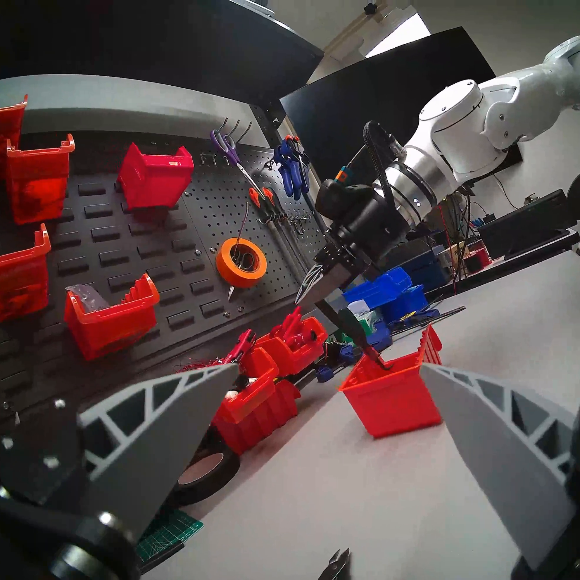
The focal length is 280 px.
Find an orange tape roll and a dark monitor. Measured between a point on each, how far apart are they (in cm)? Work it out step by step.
Orange tape roll: at (241, 279), depth ≈ 61.4 cm
Dark monitor: at (540, 222), depth ≈ 87.9 cm
Gap across the image ≈ 93.0 cm
Depth gap = 87.9 − 61.4 = 26.5 cm
Total distance = √(gap across the image² + depth gap²) = √(93.0² + 26.5²) = 96.7 cm
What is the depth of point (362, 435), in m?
0.350
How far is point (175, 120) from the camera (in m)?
0.823
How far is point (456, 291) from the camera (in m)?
1.015
